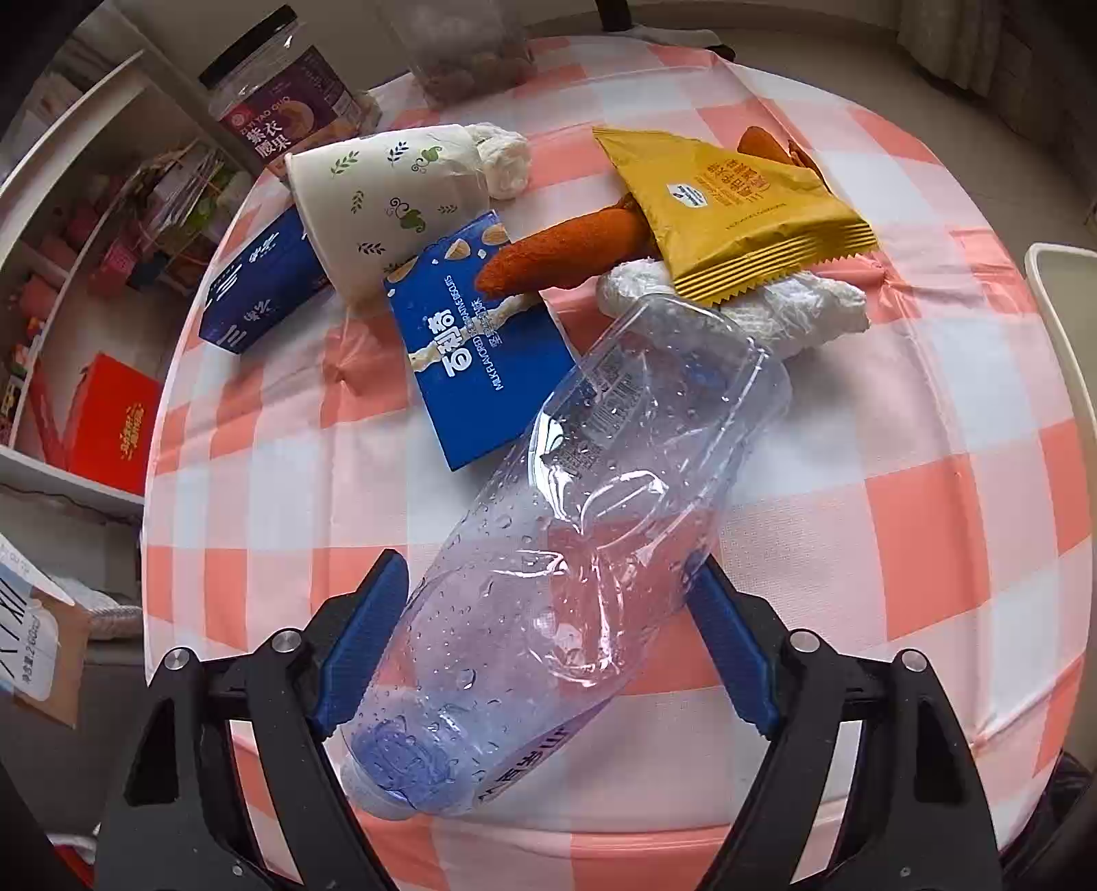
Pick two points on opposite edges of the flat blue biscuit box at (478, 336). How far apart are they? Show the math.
Actual size ≈ 5.2 cm
Edges: (413, 372), (542, 302)
Size in pixels = √((542 − 413)² + (372 − 302)²) = 147 px
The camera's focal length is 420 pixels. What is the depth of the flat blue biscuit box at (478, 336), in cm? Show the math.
Depth = focal length × actual size ÷ size in pixels = 420 × 5.2 ÷ 147 = 14.9 cm
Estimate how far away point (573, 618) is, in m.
0.086
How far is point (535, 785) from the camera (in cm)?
11.2
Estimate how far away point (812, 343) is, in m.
0.108
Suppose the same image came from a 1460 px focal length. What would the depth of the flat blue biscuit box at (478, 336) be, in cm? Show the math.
Depth = focal length × actual size ÷ size in pixels = 1460 × 5.2 ÷ 147 = 51.6 cm
